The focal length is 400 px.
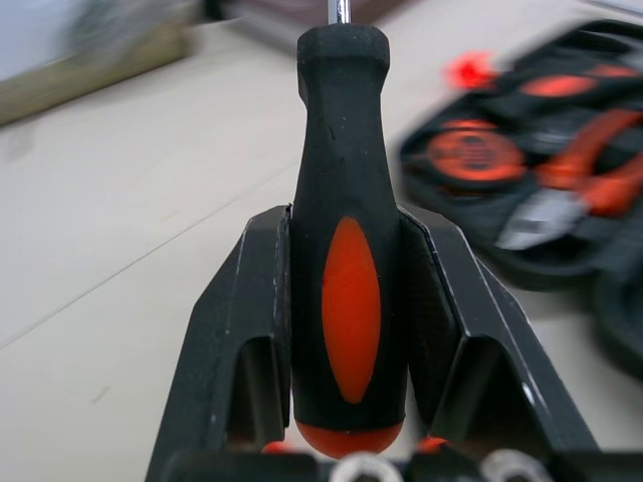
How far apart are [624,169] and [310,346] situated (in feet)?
0.850

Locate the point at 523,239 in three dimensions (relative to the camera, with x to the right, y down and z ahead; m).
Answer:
(0.117, -0.002, 0.229)

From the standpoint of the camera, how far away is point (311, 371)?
7.4 centimetres

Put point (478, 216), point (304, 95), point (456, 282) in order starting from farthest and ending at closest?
point (478, 216)
point (304, 95)
point (456, 282)

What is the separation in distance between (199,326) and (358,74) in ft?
0.194

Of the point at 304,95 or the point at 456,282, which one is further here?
the point at 304,95

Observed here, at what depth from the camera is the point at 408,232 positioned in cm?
7.5

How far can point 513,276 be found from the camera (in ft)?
0.760

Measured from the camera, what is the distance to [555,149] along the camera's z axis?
0.843 ft

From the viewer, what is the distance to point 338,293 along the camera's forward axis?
72mm

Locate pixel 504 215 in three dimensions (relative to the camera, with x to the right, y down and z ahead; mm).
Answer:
(111, -16, 240)

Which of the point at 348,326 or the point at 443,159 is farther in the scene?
the point at 443,159

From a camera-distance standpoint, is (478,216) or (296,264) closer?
(296,264)

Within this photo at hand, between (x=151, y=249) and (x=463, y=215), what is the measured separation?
23.7 centimetres

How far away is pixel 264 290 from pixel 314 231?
1.8cm

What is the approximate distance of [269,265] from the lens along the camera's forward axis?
66 millimetres

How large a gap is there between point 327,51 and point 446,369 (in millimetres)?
65

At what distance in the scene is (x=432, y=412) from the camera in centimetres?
6.4

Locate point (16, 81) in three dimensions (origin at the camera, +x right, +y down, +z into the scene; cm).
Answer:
(-31.9, -16.7, 40.7)

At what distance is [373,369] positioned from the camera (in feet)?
0.235

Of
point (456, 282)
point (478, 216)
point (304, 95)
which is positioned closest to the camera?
point (456, 282)

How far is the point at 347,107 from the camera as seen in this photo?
0.081 meters

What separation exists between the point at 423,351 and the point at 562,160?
9.42 inches
